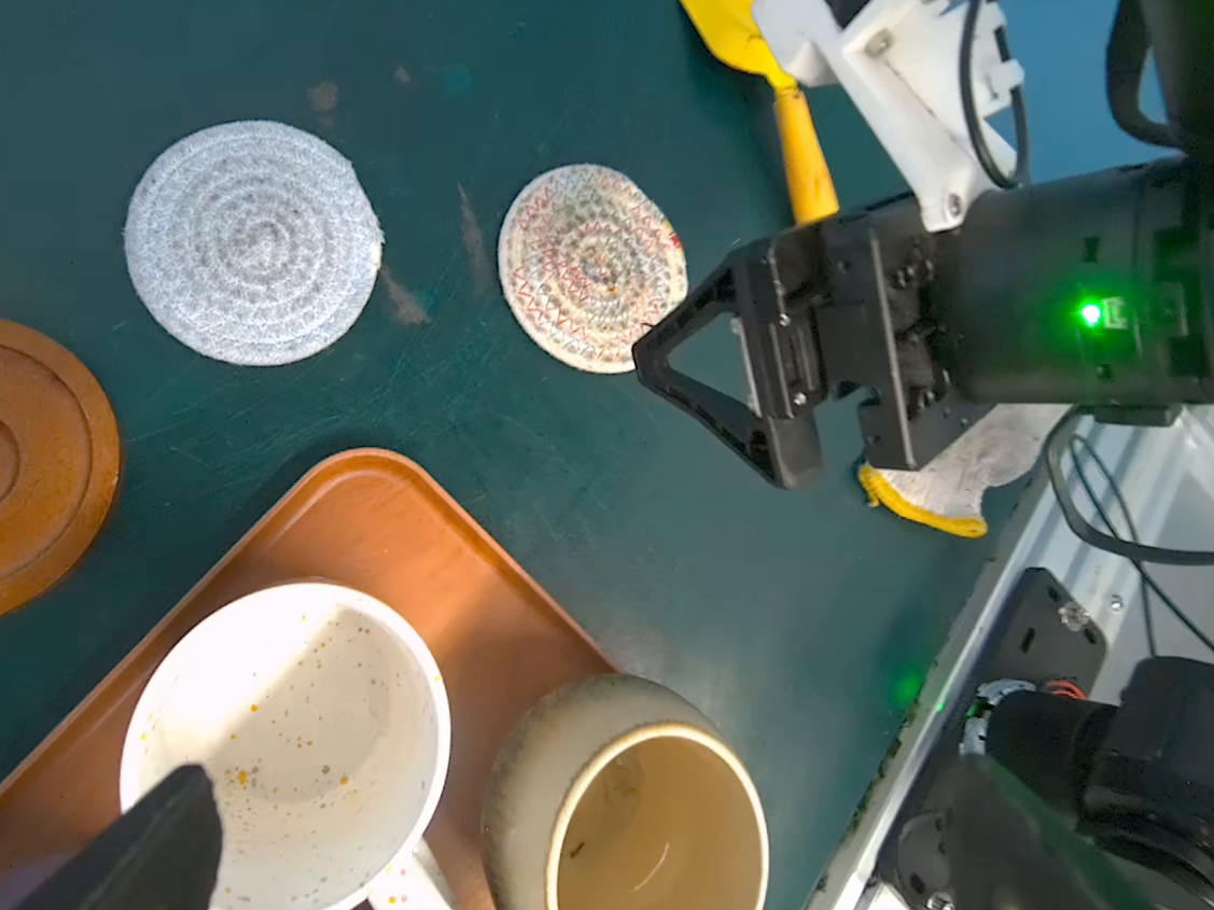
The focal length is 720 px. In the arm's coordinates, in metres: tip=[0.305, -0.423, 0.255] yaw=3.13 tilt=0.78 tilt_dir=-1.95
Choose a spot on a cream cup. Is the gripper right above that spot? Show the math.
Cream cup: at (290, 752)
Spot straight below the gripper: (416, 662)
Gap right in the image ≈ -0.036 m
Gap up in the image ≈ -0.037 m
Image right, in the arm's axes = (cos(yaw), sin(yaw)) = (cos(3.13), sin(3.13)) = (-1.000, 0.012)
Image up, in the arm's axes = (-sin(yaw), cos(yaw)) = (-0.012, -1.000)
Move = gap right × image right + gap up × image up = -0.036 × (-1.000, 0.012) + (-0.037) × (-0.012, -1.000) = (0.036, 0.037) m
Target = tip + move = (0.305, -0.423) + (0.036, 0.037) = (0.341, -0.386) m
Distance to move = √(0.036² + 0.037²) = 0.052 m
Lined up (within 0.02 m)? 0.052 ≥ 0.02, so no
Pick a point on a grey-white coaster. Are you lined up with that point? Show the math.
Grey-white coaster: at (252, 240)
Spot straight below the gripper: (416, 662)
Gap right in the image ≈ -0.068 m
Gap up in the image ≈ 0.157 m
Image right, in the arm's axes = (cos(yaw), sin(yaw)) = (cos(3.13), sin(3.13)) = (-1.000, 0.012)
Image up, in the arm's axes = (-sin(yaw), cos(yaw)) = (-0.012, -1.000)
Move = gap right × image right + gap up × image up = -0.068 × (-1.000, 0.012) + 0.157 × (-0.012, -1.000) = (0.066, -0.158) m
Target = tip + move = (0.305, -0.423) + (0.066, -0.158) = (0.371, -0.581) m
Distance to move = √(0.066² + (-0.158)²) = 0.171 m
Lined up (within 0.02 m)? 0.171 ≥ 0.02, so no
